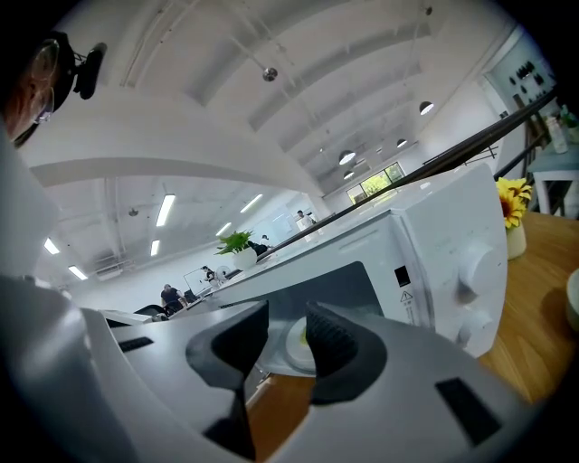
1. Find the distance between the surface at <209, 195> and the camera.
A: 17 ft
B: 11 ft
B
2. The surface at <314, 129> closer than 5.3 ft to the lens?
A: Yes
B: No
B
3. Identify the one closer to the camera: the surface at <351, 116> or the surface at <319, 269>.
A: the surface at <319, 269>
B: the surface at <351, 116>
A
